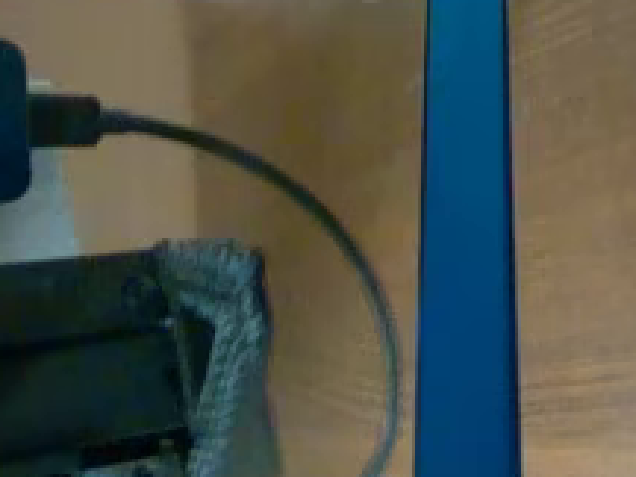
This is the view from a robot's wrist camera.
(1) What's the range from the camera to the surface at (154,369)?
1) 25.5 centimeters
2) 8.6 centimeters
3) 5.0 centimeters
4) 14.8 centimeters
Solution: 1)
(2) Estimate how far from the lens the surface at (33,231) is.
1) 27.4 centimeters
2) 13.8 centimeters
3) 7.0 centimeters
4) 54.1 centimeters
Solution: 1)
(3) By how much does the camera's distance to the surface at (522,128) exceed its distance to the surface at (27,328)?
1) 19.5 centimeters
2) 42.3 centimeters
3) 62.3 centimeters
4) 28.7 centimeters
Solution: 1)
